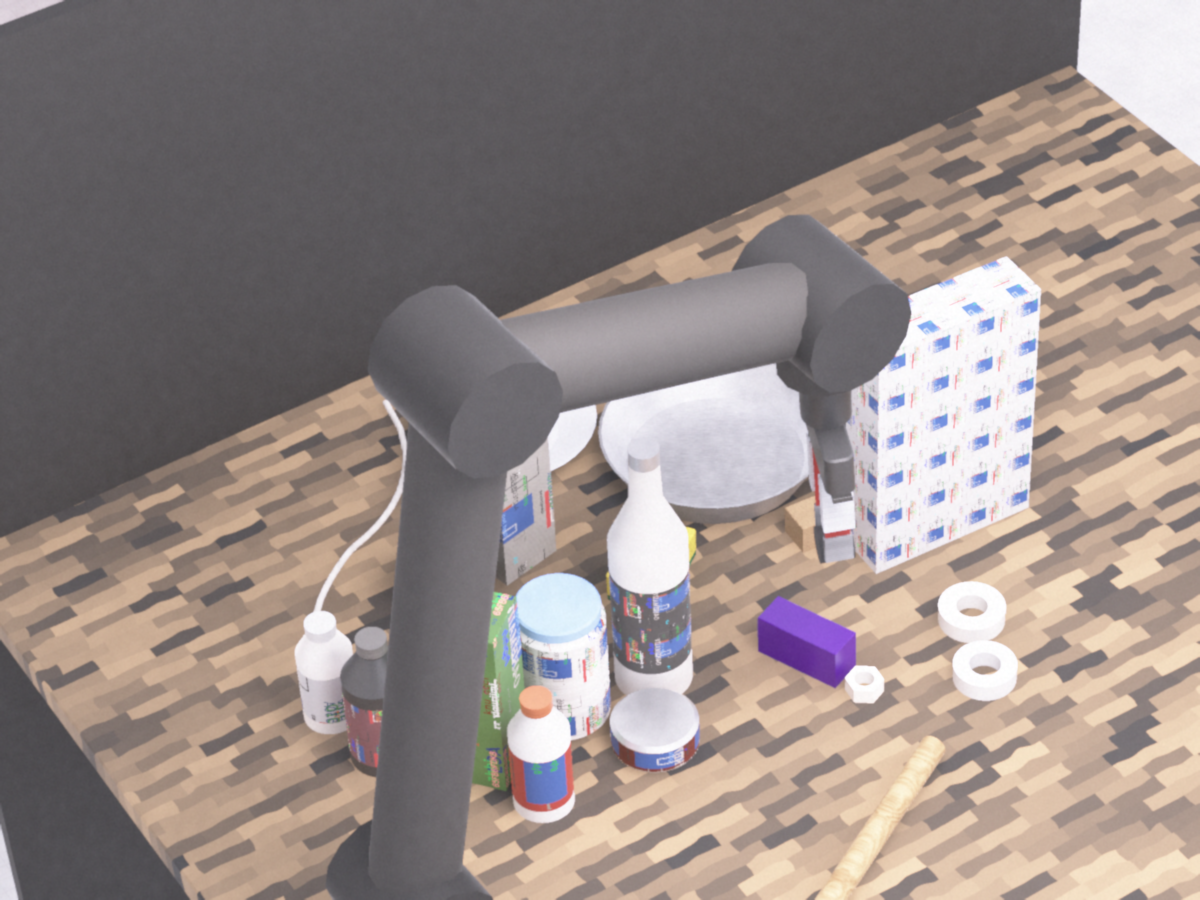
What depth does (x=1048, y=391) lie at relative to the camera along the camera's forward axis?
3689 millimetres

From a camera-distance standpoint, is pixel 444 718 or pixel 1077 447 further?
pixel 1077 447

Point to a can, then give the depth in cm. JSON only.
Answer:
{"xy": [654, 730], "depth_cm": 330.7}

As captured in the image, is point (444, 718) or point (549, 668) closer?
point (444, 718)

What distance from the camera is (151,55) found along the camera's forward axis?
3341 millimetres

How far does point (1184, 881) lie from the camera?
10.461 feet

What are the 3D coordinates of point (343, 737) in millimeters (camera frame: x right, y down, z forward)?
(-248, 277, 3365)

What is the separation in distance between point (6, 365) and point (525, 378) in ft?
3.110

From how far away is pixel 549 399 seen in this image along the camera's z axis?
2708mm

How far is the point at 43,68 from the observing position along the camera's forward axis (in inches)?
129.06

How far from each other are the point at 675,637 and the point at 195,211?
0.652 meters

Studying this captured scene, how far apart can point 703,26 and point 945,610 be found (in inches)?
28.35

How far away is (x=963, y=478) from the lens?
347.7 cm

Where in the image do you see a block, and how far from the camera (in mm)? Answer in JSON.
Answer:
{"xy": [806, 642], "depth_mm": 3368}

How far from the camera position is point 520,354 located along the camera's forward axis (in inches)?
105.43

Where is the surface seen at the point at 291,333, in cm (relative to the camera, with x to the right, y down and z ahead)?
(-32.3, -12.2, 365.4)

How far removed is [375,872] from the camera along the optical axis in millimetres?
3013

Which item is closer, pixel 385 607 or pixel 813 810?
pixel 813 810

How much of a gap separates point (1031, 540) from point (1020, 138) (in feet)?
2.178
